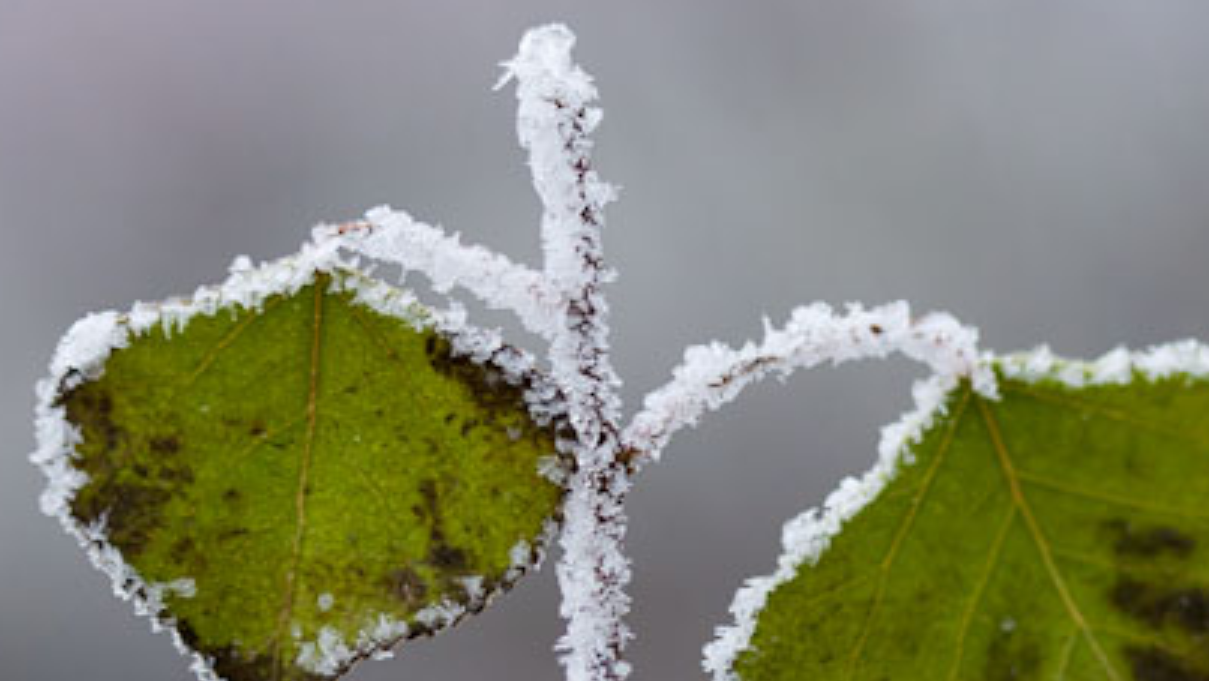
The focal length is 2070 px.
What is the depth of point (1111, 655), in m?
0.120
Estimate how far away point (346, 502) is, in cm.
11.2
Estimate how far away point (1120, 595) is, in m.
0.119
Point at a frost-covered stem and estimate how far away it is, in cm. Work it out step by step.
Location: (802, 352)
Opposite edges: (628, 427), (973, 328)
Size in the image = √((973 − 628)² + (427 − 328)²) = 359 px
Actual size ≈ 2.0 cm
Distance from the camera = focal length × actual size ÷ size in the image = 2070 × 2.0 ÷ 359 = 11.5 cm
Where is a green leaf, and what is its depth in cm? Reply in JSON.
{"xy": [1060, 619], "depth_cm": 12.1}
